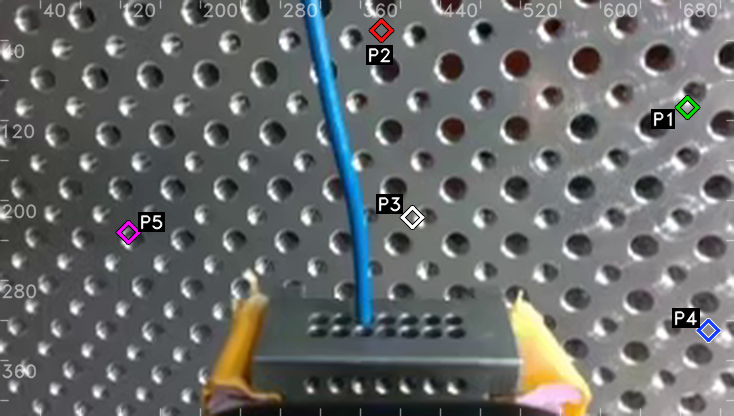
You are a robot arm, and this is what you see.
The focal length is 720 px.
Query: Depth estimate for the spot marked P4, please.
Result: 241 millimetres
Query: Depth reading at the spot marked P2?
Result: 224 millimetres
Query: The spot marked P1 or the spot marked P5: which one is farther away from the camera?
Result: the spot marked P5
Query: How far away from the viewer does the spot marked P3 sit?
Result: 246 millimetres
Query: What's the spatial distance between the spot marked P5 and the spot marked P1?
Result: 196 millimetres
